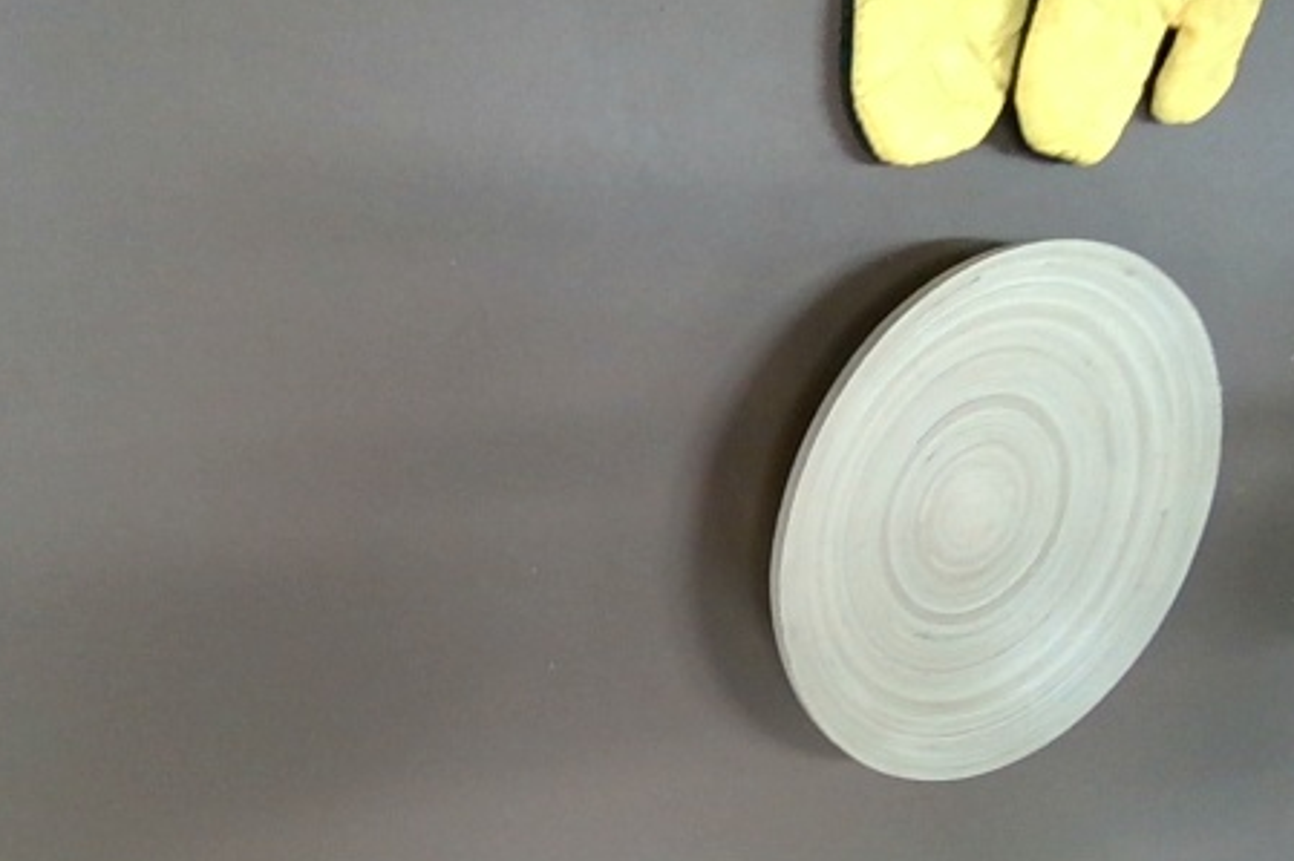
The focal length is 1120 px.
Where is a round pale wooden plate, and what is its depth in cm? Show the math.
Location: (1001, 482)
Endpoints: (867, 763), (1124, 251)
Span in pixels = sqrt((1124 - 867)^2 + (763 - 251)^2) = 573 px
Real span: about 29.6 cm
Depth = focal length * real span / span in pixels = 1120 * 29.6 / 573 = 57.9 cm
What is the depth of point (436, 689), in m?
0.535
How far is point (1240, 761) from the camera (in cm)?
81.3
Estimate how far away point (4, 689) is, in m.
0.456
